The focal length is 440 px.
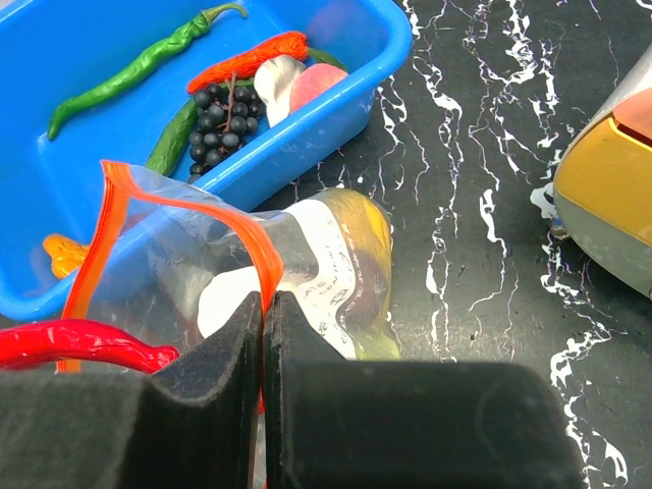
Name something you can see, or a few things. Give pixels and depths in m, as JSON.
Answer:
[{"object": "green chili", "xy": [133, 69], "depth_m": 0.495}, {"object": "orange-red chili", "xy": [251, 56], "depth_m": 0.469}]

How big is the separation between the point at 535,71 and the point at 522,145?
0.086m

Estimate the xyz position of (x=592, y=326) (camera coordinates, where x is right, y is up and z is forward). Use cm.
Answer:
(22.3, -6.9, 38.7)

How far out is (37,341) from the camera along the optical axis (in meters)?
0.151

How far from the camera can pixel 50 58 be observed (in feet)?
1.481

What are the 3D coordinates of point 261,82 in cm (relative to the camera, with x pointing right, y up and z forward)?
(-6.6, 16.4, 44.4)

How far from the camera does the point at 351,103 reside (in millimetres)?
378

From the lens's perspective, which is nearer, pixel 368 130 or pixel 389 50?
pixel 389 50

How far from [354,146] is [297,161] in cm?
8.1

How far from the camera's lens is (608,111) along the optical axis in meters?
0.260

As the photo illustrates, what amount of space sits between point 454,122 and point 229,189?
0.244 metres

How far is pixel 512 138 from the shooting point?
0.447 meters

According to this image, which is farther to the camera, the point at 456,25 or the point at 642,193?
the point at 456,25

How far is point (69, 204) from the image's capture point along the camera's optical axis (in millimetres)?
471

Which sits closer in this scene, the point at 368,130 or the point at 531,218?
the point at 531,218

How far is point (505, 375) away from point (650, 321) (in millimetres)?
436

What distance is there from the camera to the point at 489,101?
46.2 centimetres

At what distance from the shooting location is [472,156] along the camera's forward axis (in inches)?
17.54
